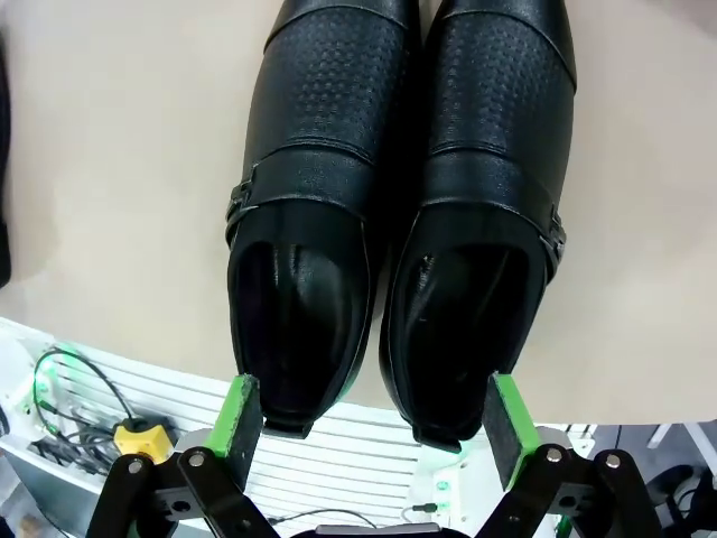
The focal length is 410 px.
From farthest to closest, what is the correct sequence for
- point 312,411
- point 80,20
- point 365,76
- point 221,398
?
point 221,398 → point 80,20 → point 312,411 → point 365,76

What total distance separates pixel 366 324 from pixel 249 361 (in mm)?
58

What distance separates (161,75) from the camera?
0.222 metres

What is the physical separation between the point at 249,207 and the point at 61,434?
65.9 centimetres

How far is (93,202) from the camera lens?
26.2 centimetres

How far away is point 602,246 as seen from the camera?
0.758ft

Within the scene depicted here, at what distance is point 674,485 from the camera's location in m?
1.298

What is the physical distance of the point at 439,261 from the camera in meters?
0.154

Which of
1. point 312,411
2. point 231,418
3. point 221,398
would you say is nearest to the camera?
point 231,418

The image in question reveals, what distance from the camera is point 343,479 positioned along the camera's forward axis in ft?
1.739

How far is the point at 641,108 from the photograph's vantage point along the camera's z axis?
0.194 m

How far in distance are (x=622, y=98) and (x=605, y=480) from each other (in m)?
0.221

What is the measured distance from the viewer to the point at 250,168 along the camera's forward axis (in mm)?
173

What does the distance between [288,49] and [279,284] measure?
11.0 cm

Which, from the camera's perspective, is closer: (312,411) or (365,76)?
(365,76)

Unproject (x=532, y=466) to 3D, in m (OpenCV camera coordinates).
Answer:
(0.044, 0.048, 0.089)

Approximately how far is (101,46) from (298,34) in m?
0.172

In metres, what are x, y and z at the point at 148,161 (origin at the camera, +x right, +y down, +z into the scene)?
(-0.145, -0.079, 0.246)

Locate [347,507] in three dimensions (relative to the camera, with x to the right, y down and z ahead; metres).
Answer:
(-0.018, 0.354, 0.557)

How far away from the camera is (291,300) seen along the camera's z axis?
17.7cm

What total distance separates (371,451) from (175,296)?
1.118ft

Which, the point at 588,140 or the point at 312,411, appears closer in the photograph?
the point at 312,411
